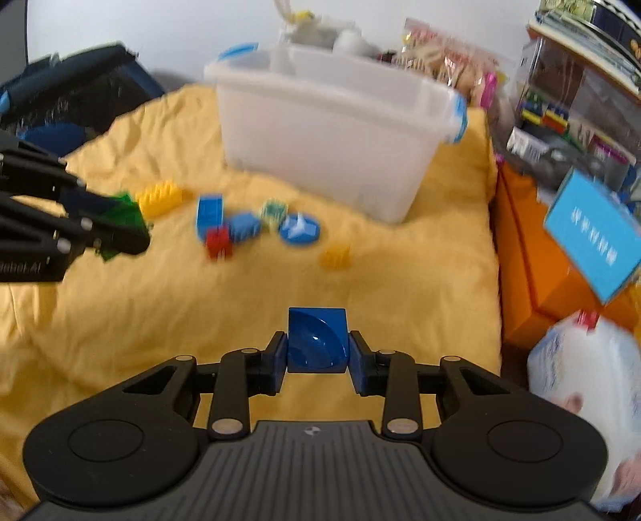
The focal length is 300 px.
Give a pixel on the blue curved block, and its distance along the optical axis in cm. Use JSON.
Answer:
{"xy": [317, 341], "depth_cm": 13.3}

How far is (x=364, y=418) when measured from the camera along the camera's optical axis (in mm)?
172

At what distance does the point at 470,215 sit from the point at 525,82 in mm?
354

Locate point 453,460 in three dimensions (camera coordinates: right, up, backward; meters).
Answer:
(0.025, -0.035, -0.042)

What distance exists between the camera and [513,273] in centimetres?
26.8

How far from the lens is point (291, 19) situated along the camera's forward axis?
460 millimetres

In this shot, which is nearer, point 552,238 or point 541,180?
point 552,238

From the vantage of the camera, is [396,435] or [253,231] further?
[253,231]

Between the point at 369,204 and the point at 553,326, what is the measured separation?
0.223 meters

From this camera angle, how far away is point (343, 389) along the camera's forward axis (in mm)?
186

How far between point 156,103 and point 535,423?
60.5 centimetres

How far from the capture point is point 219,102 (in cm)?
28.1

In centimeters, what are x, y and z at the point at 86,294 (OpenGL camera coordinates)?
(-19.7, -2.1, -19.9)

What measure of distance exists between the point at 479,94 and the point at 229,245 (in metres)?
0.500

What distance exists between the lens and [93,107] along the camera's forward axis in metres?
0.693

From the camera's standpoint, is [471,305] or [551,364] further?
[471,305]

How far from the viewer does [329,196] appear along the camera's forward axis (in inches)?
12.63

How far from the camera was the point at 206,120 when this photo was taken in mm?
407

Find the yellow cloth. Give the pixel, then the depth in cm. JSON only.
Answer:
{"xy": [401, 289], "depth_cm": 24.7}
